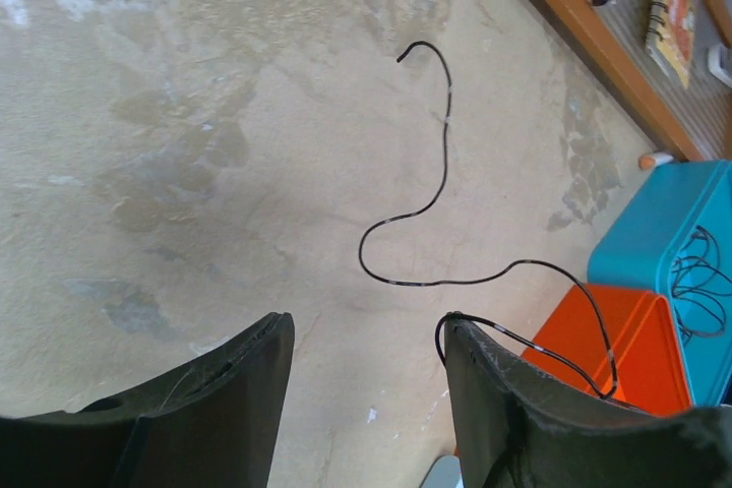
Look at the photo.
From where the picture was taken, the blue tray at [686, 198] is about 36.2 cm away.
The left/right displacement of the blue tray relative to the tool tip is 25.6 cm to the right.
